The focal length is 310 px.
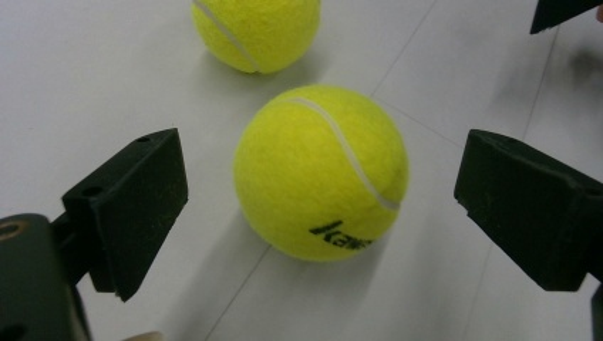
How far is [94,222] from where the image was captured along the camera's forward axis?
0.061m

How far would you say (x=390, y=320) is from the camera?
0.130 meters

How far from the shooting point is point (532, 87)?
0.213 meters

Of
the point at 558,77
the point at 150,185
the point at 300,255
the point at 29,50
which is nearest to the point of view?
the point at 150,185

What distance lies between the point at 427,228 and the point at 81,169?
6.60 inches

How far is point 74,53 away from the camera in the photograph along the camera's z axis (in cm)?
17.3

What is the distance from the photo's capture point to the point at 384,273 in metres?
0.139

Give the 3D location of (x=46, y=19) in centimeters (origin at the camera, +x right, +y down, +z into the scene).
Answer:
(-15.1, -9.0, 18.2)

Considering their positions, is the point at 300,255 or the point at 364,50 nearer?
the point at 300,255

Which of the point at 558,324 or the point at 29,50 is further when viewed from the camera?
the point at 29,50

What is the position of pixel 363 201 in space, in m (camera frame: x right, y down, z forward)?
(0.019, 0.009, 0.093)

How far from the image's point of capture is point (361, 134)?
0.308 ft

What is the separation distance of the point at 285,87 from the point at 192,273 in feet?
0.369

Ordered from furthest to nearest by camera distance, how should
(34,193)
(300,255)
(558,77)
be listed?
1. (558,77)
2. (34,193)
3. (300,255)

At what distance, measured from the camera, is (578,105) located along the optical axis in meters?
0.210

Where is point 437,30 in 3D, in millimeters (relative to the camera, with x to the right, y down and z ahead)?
(102, -104, 227)

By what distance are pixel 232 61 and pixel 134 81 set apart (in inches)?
2.28

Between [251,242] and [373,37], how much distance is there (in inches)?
6.45

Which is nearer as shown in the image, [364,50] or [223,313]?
[223,313]

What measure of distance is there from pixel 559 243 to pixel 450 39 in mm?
206

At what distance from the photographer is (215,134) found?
0.160 metres

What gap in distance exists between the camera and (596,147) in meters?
0.195
